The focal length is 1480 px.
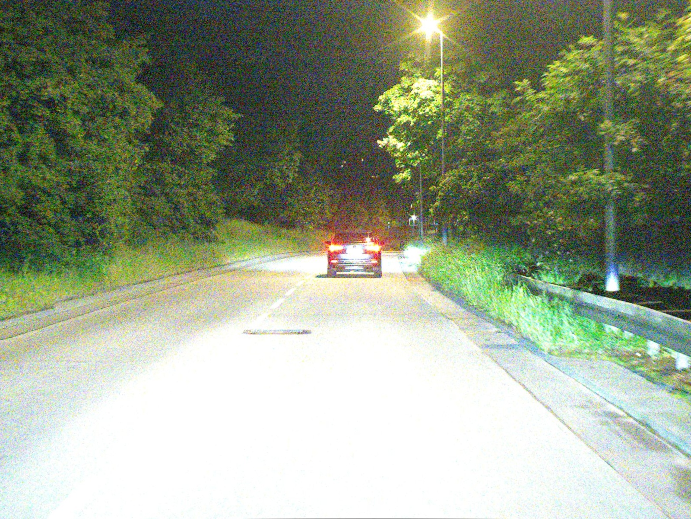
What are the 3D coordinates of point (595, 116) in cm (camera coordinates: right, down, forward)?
(297, -169, 1752)

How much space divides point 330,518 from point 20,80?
2317cm

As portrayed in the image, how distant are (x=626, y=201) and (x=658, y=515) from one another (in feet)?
29.2

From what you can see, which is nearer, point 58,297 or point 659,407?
point 659,407

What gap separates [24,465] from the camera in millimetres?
9328

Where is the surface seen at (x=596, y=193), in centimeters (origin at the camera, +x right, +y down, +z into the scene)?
(329, -85, 1938)

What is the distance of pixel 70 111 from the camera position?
30381 millimetres

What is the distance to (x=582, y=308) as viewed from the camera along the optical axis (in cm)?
1750

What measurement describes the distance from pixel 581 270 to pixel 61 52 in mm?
13451

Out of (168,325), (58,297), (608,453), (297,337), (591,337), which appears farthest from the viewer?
(58,297)

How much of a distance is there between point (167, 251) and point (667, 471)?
115ft

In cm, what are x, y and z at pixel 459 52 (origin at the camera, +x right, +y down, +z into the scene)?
(405, -726, 5239)

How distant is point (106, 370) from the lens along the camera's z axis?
15.5 metres

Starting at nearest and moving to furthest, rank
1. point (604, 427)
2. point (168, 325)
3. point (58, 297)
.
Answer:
point (604, 427)
point (168, 325)
point (58, 297)

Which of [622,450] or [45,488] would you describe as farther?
[622,450]

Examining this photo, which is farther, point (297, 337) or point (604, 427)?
point (297, 337)

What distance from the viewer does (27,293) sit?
25.0 meters

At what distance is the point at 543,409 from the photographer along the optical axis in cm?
1232

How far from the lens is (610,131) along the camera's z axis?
17.4m

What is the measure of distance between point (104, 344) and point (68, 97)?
51.0 ft

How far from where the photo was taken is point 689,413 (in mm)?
11475

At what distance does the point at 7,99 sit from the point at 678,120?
15555mm

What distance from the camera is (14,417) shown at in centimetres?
1169
